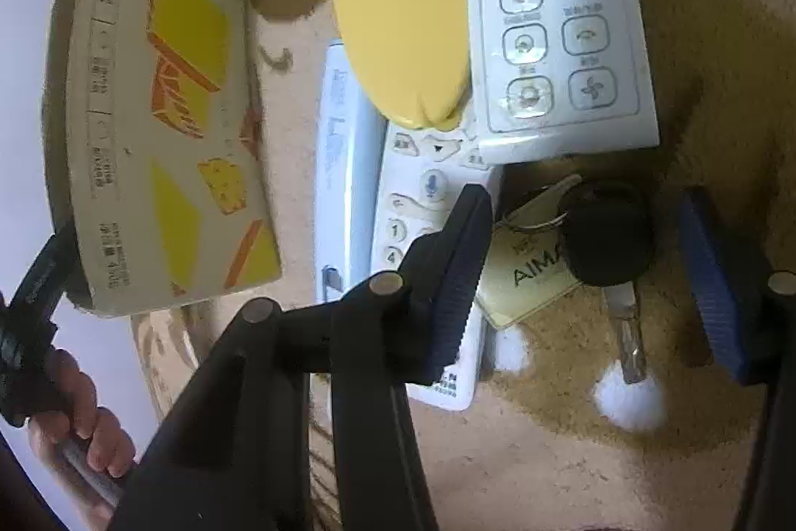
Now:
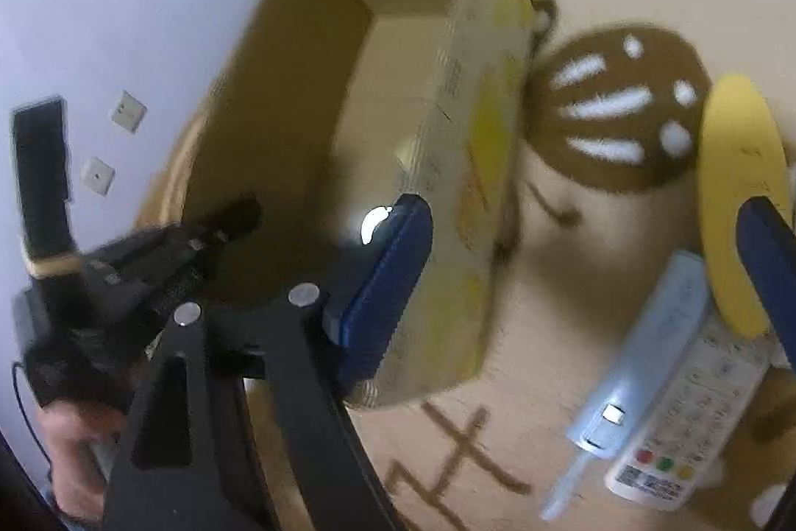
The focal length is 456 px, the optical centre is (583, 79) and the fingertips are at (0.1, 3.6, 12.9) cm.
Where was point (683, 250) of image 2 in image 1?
[334, 40]
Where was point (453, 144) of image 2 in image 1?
[123, 42]
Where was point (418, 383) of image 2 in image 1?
[162, 283]
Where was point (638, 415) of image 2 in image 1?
[347, 274]
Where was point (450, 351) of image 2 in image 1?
[211, 248]
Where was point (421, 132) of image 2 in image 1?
[72, 44]
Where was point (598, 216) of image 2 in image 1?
[302, 45]
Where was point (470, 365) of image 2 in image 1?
[263, 262]
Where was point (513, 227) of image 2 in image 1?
[257, 97]
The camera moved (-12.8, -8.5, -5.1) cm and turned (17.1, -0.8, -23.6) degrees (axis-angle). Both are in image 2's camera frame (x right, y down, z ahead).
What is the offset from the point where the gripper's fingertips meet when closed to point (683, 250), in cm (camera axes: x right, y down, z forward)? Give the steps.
In image 1: (334, 40)
Lens distortion: noticeable, but triangulation still works here
Corrected for the turn = (334, 40) rotated by (-17.1, 0.8, 23.6) degrees = (354, 79)
Shift in x = 354 - 683 = -329 px
Pixels from centre = 354 - 583 = -229 px
Depth = (focal length * move right - pixels from centre * move ahead) / shift = (456 * (-12.8) - (-229) * (-5.1)) / (-329) = (-5836.8 - 1167.9) / (-329) = -7004.7 / (-329) = 21.3 cm
Right of the camera: about 5.0 cm
Down from the camera: about 8.5 cm
From the fingertips = (right, down, depth) - fingertips = (5.0, 8.5, 21.3) - (0.1, 3.6, 12.9) = (4.9, 4.9, 8.4) cm
Between the fingers? no
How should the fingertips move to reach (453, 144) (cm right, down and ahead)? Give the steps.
In image 1: (123, 42)
Lens distortion: too large to triangulate
Depth by eye: about 18.4 cm
Right of the camera: about -5.4 cm
Down from the camera: about 2.7 cm
From the fingertips = (right, down, depth) - fingertips = (-5.4, 2.7, 18.4) - (0.1, 3.6, 12.9) = (-5.5, -0.9, 5.5) cm
Between the fingers? no
